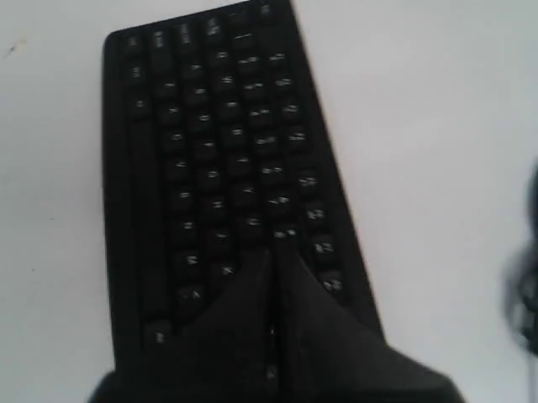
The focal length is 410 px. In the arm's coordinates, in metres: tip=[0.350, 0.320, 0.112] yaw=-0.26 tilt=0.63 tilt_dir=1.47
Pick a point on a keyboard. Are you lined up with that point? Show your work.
Keyboard: pixel (209, 159)
Going straight down, the gripper lands at: (290, 300)
Gap right in the image ~ -0.049 m
Gap up in the image ~ 0.081 m
Image right, in the arm's axes = (cos(yaw), sin(yaw)) = (cos(-0.26), sin(-0.26)) = (0.966, -0.257)
Image up, in the arm's axes = (-sin(yaw), cos(yaw)) = (0.257, 0.966)
Move = gap right * image right + gap up * image up = -0.049 * (0.966, -0.257) + 0.081 * (0.257, 0.966) = (-0.027, 0.091) m
Goal = tip + move = (0.350, 0.320) + (-0.027, 0.091) = (0.323, 0.411) m
Distance to move = sqrt((-0.027)**2 + 0.091**2) = 0.095 m
Lined up (within 0.02 m)? 0.095 >= 0.02, so no
